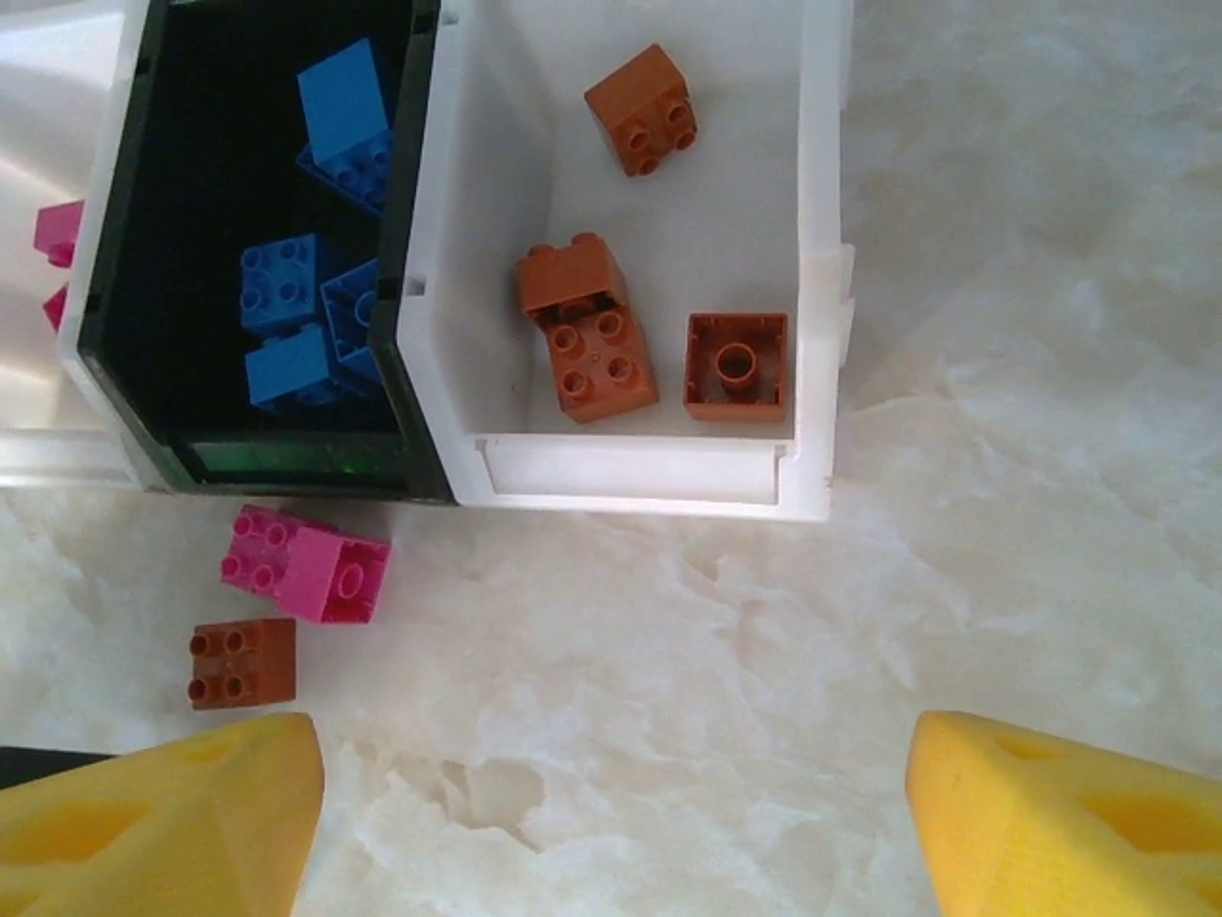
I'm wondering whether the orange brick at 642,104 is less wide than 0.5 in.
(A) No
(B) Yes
A
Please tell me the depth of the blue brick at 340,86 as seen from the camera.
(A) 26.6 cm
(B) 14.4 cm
A
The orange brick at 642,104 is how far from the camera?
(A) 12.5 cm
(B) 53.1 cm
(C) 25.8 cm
C
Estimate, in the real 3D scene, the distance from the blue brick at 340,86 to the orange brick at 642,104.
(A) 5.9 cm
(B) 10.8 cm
B
